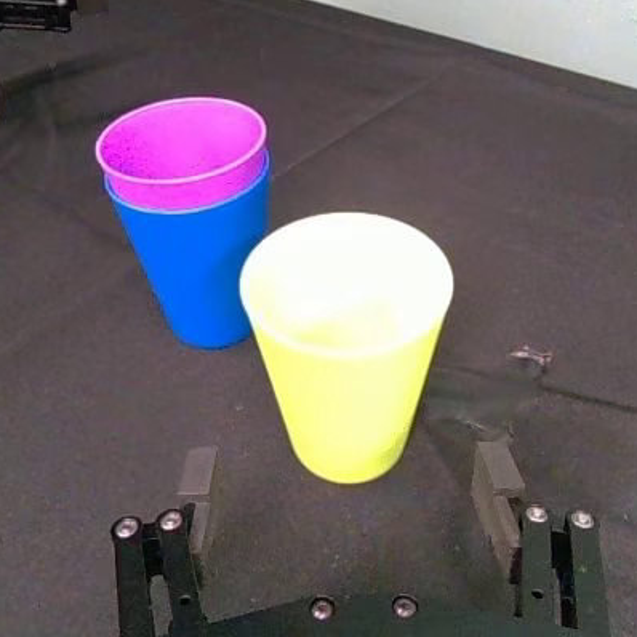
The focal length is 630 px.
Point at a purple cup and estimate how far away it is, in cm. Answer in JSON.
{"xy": [181, 152], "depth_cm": 26.9}
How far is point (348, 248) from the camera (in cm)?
21.6
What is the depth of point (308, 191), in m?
0.373
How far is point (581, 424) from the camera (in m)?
0.244
